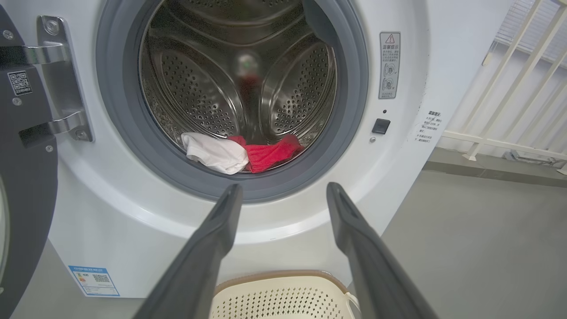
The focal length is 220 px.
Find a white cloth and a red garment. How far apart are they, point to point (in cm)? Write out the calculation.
White cloth: pixel (221, 154), depth ~ 40.6 cm
Red garment: pixel (266, 155), depth ~ 41.7 cm
Offset across the image ~ 8.4 cm
Depth offset = 41.7 - 40.6 = 1.1 cm
Total distance = sqrt(offset across the image**2 + depth offset**2) = sqrt(8.4**2 + 1.1**2) = 8.5 cm
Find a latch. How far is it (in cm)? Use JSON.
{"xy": [50, 54], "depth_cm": 21.3}
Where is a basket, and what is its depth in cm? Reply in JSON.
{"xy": [298, 293], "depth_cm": 50.3}
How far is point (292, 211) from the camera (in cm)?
40.6
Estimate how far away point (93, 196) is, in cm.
31.5
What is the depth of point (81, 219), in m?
0.335
